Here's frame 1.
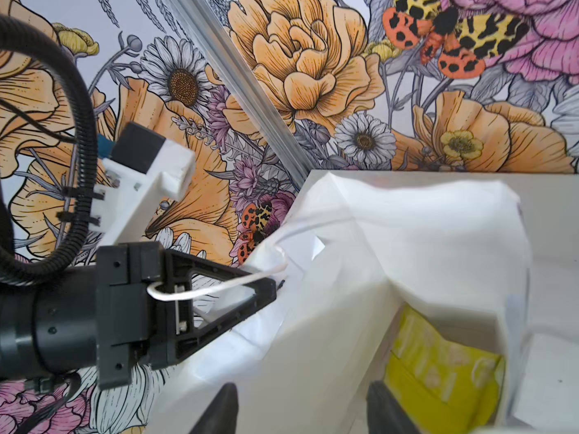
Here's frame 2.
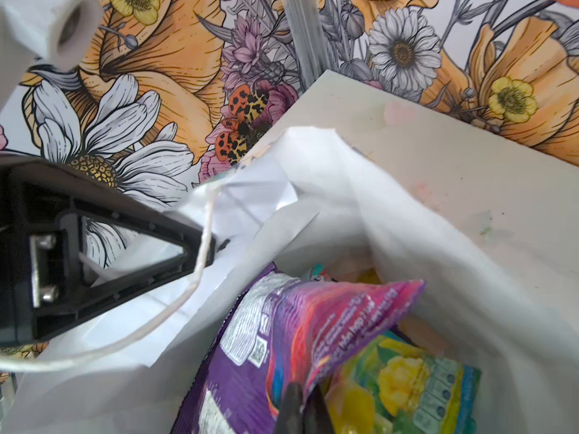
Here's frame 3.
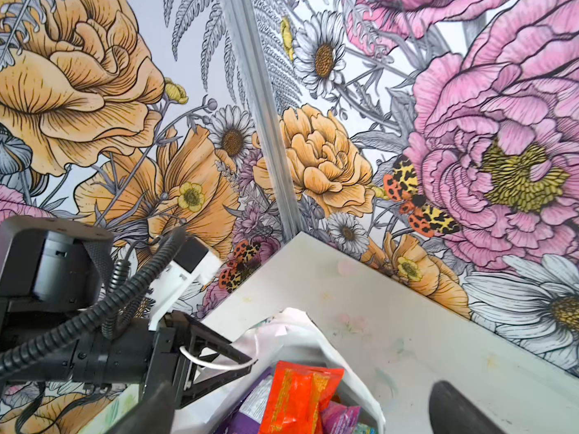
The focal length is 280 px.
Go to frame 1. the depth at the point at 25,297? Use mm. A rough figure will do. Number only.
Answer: 144
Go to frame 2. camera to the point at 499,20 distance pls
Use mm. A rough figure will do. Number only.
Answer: 314
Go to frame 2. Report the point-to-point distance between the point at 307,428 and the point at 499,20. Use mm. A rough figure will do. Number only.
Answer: 423
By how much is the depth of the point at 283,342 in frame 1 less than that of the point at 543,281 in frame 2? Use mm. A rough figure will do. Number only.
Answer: 77
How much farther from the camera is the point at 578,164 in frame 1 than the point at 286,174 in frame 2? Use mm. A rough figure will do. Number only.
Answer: 206
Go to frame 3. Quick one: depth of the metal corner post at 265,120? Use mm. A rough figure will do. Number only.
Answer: 642
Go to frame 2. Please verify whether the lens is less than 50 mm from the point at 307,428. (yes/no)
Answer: no
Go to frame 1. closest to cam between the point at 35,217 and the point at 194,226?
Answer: point at 35,217
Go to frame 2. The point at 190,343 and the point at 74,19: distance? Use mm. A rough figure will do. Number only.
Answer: 162
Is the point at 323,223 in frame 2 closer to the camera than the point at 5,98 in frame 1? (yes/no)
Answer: yes
